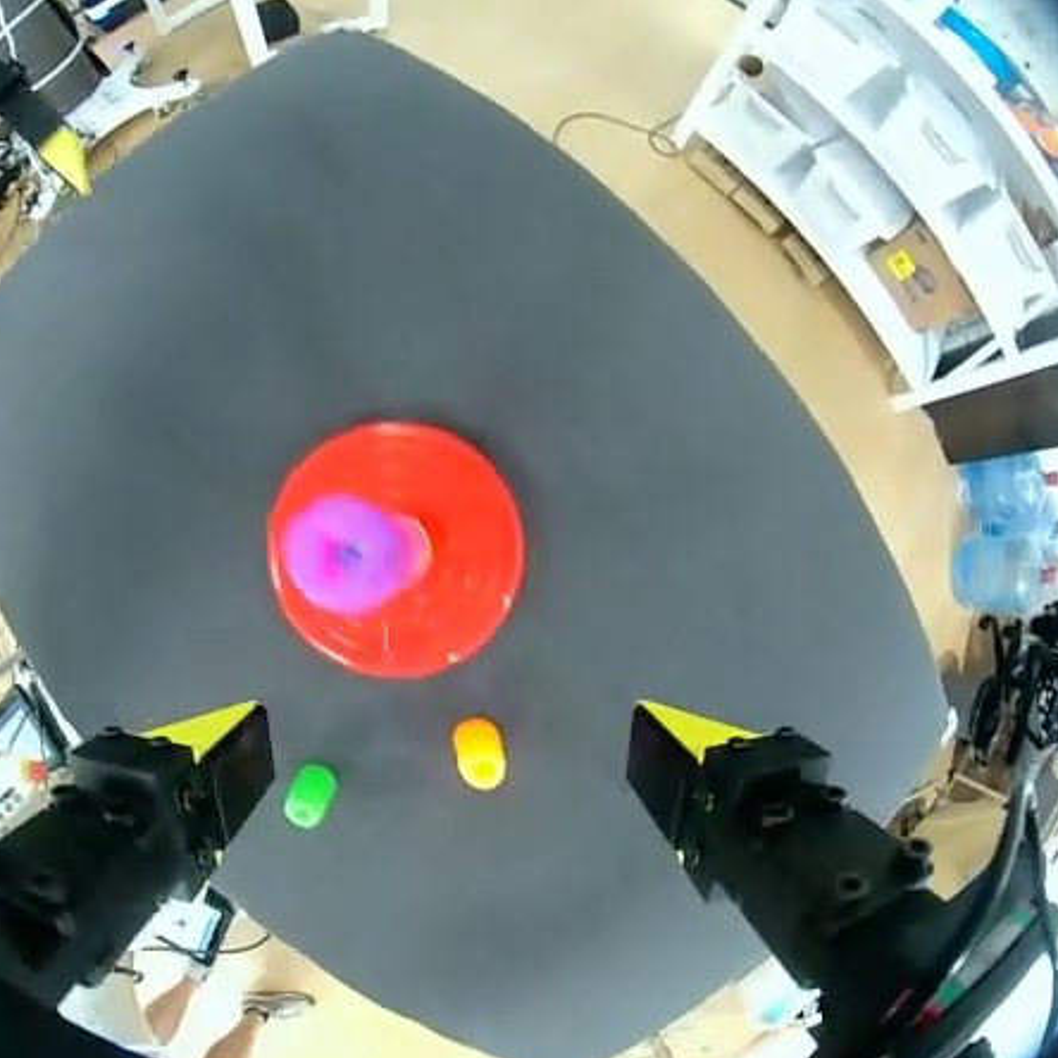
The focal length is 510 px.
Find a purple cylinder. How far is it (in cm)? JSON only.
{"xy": [349, 551], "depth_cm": 13.4}
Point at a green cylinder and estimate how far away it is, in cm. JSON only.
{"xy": [313, 789], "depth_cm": 30.2}
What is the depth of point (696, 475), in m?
0.357
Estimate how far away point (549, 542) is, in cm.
34.9
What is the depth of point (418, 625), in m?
0.321
